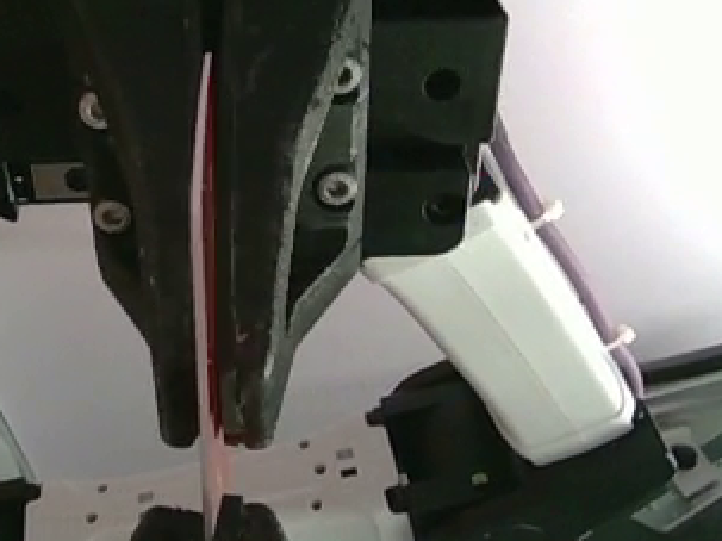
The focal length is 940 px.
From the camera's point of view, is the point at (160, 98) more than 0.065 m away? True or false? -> True
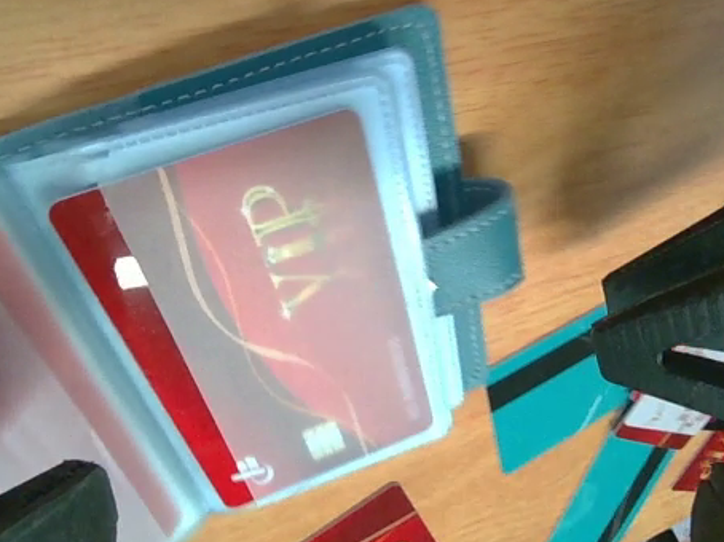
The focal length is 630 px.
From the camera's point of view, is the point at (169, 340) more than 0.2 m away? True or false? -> False
